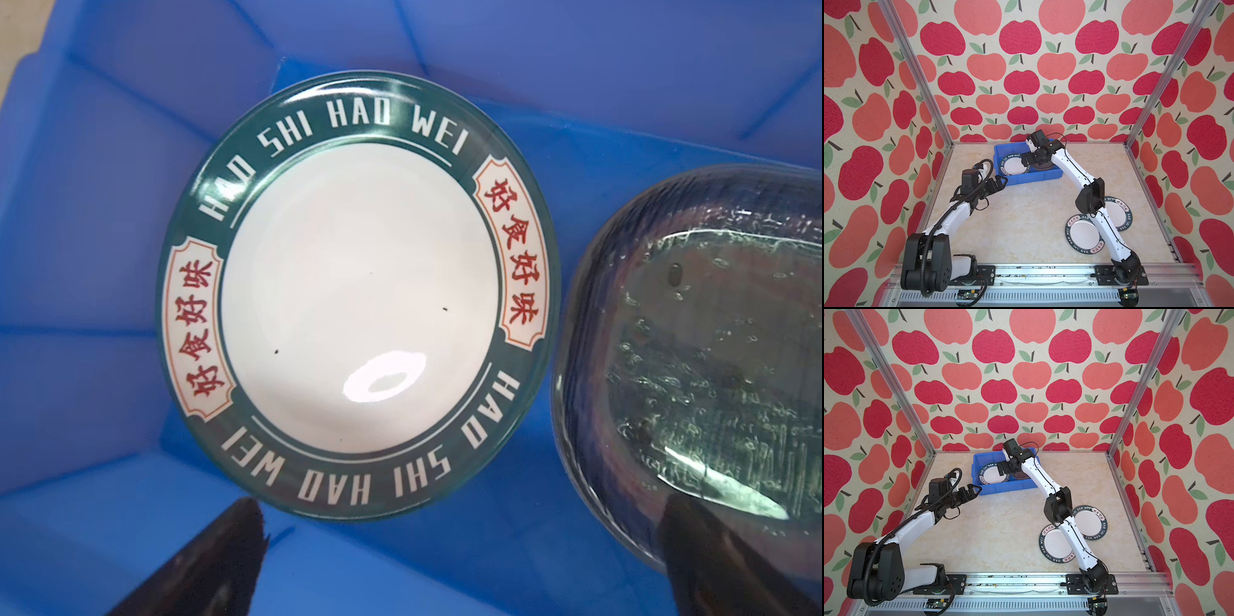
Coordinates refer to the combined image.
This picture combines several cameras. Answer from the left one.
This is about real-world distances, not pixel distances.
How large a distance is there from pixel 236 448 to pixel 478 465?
0.348 feet

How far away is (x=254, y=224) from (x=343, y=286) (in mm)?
53

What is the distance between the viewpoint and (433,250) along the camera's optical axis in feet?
0.620

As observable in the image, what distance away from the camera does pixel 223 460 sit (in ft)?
0.635

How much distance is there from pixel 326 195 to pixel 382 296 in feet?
0.177

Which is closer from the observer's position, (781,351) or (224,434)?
(781,351)

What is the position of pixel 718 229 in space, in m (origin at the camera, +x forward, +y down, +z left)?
(0.149, -0.029, -0.121)

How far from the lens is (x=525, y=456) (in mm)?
191

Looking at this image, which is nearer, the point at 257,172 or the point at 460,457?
the point at 460,457

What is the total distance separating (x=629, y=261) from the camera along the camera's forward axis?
6.26 inches

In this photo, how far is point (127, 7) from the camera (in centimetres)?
16.8

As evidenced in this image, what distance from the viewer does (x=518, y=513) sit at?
0.191m

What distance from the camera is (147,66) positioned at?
181 millimetres

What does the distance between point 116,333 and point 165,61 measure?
0.372ft

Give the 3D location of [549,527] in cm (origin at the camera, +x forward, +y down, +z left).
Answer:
(18.7, 9.2, -6.3)

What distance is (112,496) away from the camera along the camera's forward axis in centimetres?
20.0
